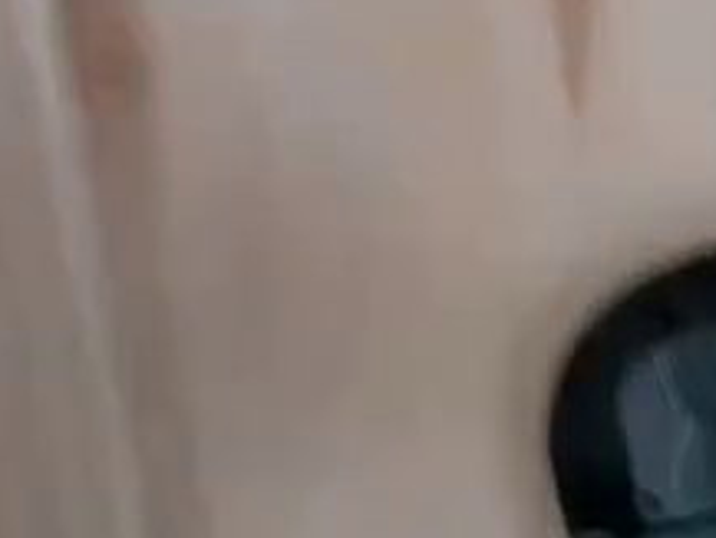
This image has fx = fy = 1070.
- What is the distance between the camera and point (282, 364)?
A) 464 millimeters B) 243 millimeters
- B
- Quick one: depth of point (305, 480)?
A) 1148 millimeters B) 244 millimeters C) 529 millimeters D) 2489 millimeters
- B
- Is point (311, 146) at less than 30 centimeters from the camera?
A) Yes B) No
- A
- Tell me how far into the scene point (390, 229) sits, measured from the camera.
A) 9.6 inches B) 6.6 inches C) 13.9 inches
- A
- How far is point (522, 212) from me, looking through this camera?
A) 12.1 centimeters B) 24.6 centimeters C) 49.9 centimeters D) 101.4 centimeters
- B
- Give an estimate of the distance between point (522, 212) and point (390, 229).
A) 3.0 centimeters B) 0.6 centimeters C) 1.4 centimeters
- A
